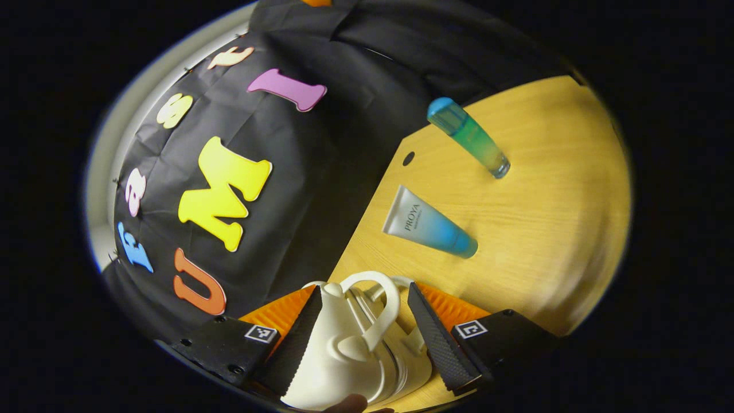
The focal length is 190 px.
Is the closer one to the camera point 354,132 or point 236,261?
point 236,261

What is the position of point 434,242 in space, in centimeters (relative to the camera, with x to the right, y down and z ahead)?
(6.1, 3.5, 15.0)

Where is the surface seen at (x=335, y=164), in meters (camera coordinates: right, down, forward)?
(-0.107, -0.171, 0.602)

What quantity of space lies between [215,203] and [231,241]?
146 millimetres

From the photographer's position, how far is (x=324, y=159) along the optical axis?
59.1 centimetres

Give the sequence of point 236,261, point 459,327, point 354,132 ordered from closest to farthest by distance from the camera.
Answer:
point 459,327, point 236,261, point 354,132

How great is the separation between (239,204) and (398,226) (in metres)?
0.535

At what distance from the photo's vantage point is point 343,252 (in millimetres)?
620

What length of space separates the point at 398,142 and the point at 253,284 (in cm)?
79.9

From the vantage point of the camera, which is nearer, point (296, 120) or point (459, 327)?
point (459, 327)

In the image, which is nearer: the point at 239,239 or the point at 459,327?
the point at 459,327

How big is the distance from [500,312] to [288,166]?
62.7 centimetres

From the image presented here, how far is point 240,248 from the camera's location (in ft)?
1.523

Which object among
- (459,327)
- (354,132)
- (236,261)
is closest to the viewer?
(459,327)

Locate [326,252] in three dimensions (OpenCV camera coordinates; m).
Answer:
(-0.139, 0.177, 0.606)

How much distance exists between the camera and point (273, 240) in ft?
1.783

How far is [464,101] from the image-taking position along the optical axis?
59.6cm

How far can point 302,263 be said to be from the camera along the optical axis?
583 millimetres

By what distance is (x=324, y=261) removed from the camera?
605mm

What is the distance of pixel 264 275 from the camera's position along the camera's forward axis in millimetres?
523

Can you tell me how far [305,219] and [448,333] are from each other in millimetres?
576

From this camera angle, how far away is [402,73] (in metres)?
0.583

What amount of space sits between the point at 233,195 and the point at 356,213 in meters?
0.420
